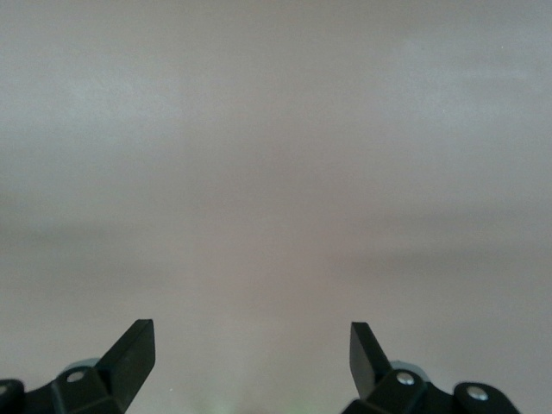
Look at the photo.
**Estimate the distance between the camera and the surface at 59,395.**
The surface at 59,395 is at a depth of 3.9 in.

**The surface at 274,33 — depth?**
The estimated depth of the surface at 274,33 from the camera is 20.3 in.

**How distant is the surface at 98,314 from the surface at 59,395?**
Between the surface at 59,395 and the surface at 98,314, the distance is 23.3 in.

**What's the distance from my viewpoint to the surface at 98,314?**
The camera sees the surface at 98,314 at a depth of 23.9 in.

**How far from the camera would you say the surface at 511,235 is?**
Looking through the camera, the surface at 511,235 is about 22.5 in away.

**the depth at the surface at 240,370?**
Relative to the camera, the surface at 240,370 sits at a depth of 24.7 in.

